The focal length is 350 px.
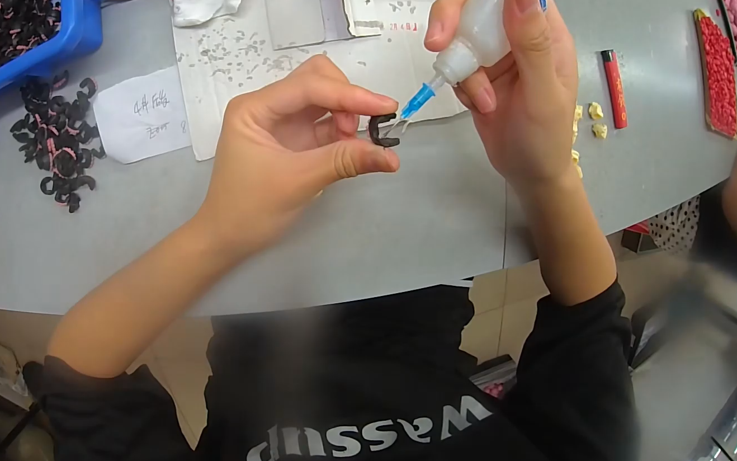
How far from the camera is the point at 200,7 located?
175 mm

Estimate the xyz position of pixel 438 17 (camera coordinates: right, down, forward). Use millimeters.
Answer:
(33, -84, 118)

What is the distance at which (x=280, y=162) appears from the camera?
158mm

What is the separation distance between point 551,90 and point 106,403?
1.150 ft

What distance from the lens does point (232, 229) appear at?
6.54 inches

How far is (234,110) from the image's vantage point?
6.07 inches

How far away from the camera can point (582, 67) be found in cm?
26.0

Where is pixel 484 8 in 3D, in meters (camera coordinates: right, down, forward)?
(0.052, -0.086, 0.113)

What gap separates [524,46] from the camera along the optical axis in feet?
0.381

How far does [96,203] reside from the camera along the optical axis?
8.09 inches

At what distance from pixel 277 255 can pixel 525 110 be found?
187 mm

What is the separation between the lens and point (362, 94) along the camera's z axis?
0.452ft

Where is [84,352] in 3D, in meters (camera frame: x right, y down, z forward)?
(-0.201, 0.101, 0.180)

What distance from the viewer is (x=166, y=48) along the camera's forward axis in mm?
188
